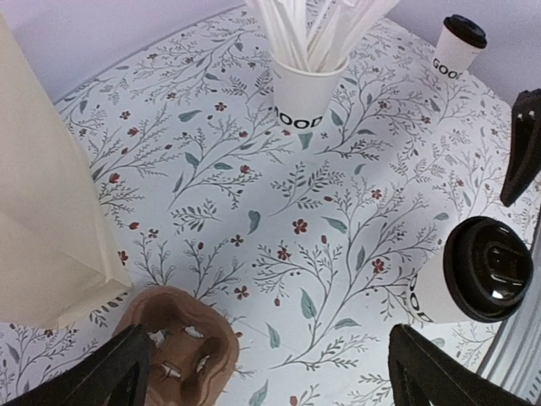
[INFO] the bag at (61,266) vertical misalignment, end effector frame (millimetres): 26 down
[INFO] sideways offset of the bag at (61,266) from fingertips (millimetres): 146 left
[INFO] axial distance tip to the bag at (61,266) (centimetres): 6.4
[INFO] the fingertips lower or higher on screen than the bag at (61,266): lower
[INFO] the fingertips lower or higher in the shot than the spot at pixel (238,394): higher
